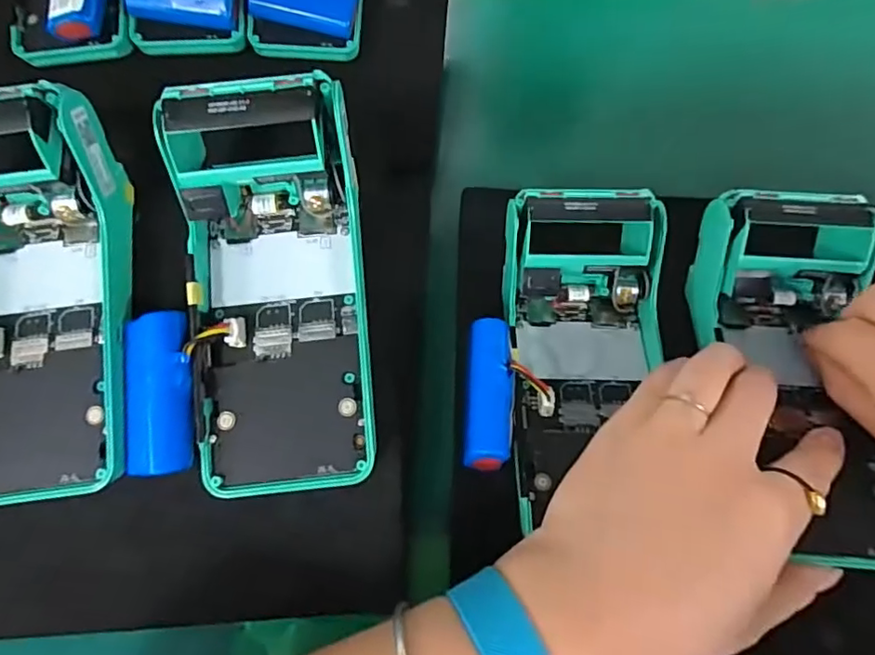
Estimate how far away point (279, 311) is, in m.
0.23
